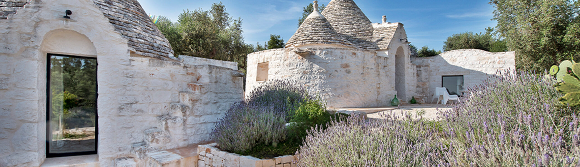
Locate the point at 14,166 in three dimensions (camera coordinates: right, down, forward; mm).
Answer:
(-3733, 1127, 3758)

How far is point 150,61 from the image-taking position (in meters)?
4.59

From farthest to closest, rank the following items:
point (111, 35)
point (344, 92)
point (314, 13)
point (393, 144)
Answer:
point (314, 13)
point (344, 92)
point (111, 35)
point (393, 144)

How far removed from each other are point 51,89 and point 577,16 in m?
18.5

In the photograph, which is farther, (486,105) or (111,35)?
(111,35)

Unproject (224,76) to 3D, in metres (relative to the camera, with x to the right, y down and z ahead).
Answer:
(-1.34, -0.14, 5.68)

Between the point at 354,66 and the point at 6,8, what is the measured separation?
8088 millimetres

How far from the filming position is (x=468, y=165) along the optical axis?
192 cm

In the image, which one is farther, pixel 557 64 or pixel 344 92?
pixel 557 64

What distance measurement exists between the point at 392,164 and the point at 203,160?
293 centimetres

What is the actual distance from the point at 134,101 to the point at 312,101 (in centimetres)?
295

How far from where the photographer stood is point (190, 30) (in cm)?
1702

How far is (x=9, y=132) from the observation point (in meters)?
3.76

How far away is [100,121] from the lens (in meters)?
4.18

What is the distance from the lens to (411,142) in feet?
9.15

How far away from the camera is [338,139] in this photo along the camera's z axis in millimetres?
2883

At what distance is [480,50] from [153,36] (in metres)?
12.7

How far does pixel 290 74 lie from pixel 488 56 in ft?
29.0

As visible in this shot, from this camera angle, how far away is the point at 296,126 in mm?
4422

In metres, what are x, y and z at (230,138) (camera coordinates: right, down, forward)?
(-0.90, 0.83, 4.18)

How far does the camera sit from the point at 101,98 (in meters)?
4.17

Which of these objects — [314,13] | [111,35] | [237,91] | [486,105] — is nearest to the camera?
[486,105]
